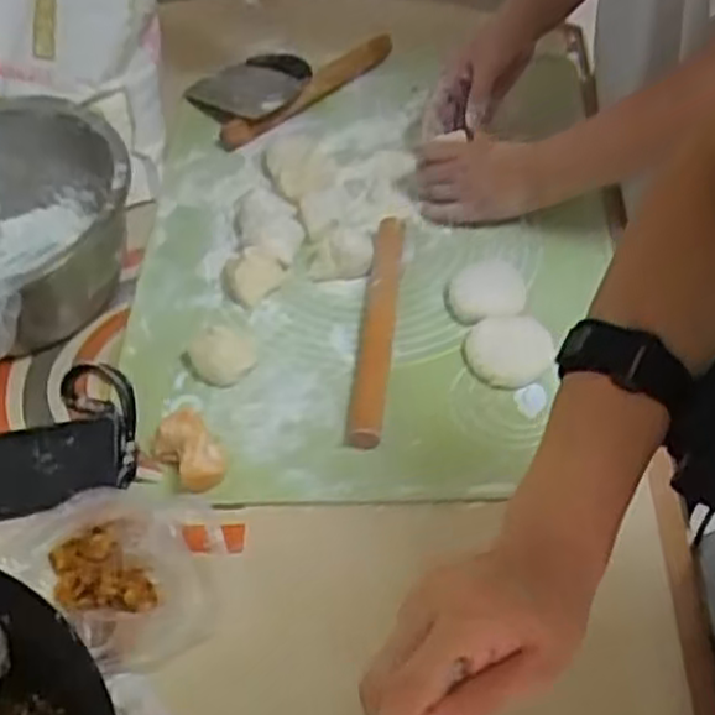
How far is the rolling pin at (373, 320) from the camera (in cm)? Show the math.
Endpoints: (391, 217), (361, 448)
Real span ≈ 21.4 cm
Span in the image = √((391 - 361)² + (448 - 217)²) = 233 px
Focal length ≈ 930 px
Distance from the camera = focal length × real span / span in the image = 930 × 21.4 / 233 = 85.4 cm
